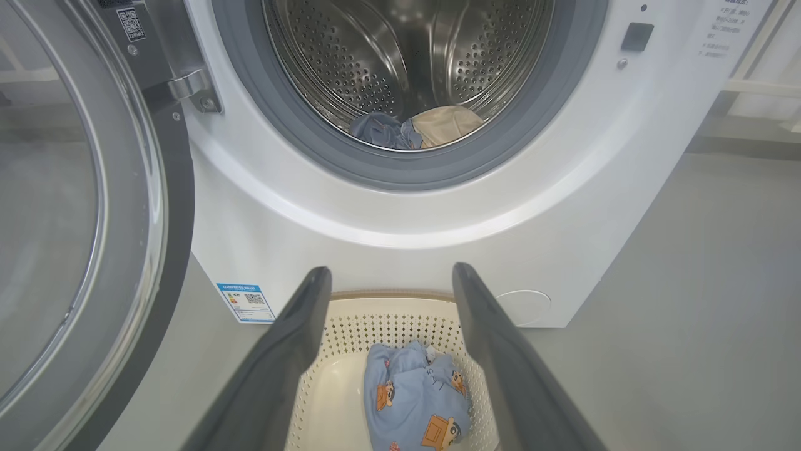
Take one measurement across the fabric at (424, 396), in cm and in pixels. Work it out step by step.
Physical span ≈ 14.0 cm
Endpoints: (364, 399), (467, 394)
Span in pixels = √((467 − 364)² + (399 − 394)²) = 103 px
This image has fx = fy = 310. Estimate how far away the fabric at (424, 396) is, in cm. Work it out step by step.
Depth = focal length × physical span / span in pixels = 310 × 14.0 / 103 = 42.1 cm
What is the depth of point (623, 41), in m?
0.262
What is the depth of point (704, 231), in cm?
73.7
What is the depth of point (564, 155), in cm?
33.3
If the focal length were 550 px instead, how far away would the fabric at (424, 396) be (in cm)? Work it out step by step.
Depth = focal length × physical span / span in pixels = 550 × 14.0 / 103 = 74.8 cm
